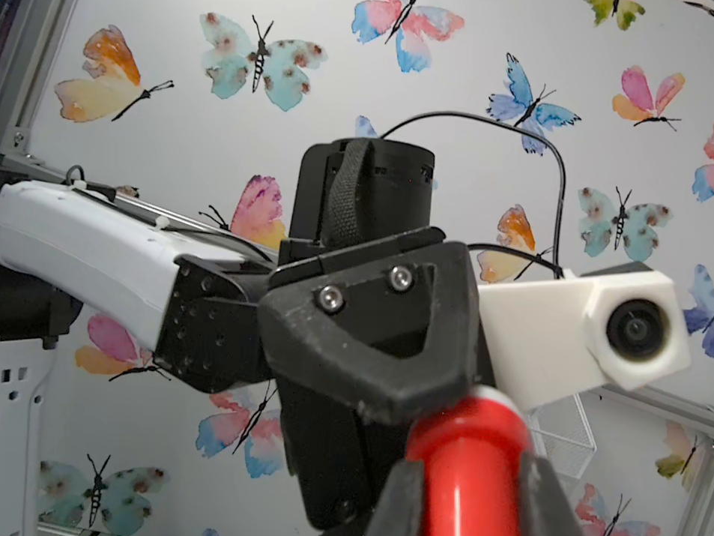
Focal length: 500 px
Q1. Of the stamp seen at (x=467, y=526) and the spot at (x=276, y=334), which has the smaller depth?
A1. It looks like the stamp seen at (x=467, y=526) is nearer.

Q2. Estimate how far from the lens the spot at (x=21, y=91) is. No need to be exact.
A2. Approximately 616 millimeters.

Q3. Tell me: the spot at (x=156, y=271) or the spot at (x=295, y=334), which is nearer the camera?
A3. The spot at (x=295, y=334) is nearer the lens.

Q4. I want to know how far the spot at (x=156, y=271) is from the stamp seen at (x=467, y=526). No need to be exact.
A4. The distance is about 227 millimeters.

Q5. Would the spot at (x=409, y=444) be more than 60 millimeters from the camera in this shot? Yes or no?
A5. yes

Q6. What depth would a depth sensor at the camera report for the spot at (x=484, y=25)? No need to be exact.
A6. I'd say 648 millimeters.

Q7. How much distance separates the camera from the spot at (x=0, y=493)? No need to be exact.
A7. The spot at (x=0, y=493) sits about 406 millimeters away.

